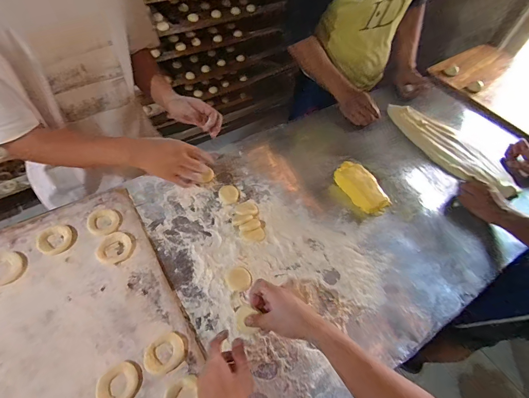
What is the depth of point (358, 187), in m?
0.75
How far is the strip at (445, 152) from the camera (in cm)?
89.4
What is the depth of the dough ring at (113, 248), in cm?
60.9
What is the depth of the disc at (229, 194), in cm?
73.0
